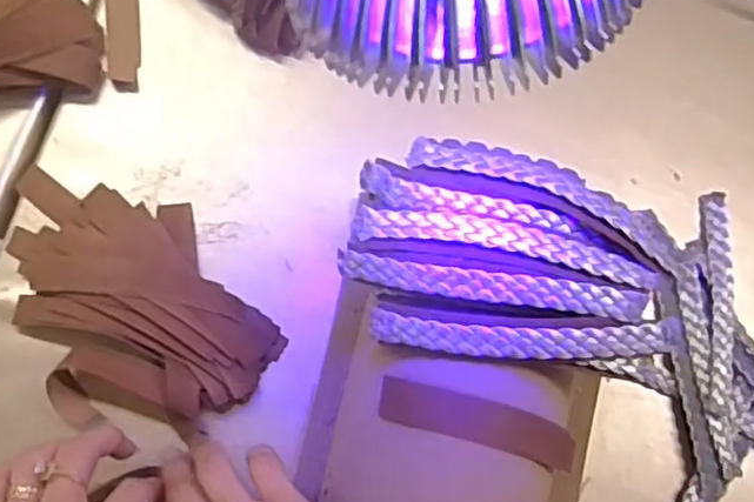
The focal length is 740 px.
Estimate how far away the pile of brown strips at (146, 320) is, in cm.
41.1
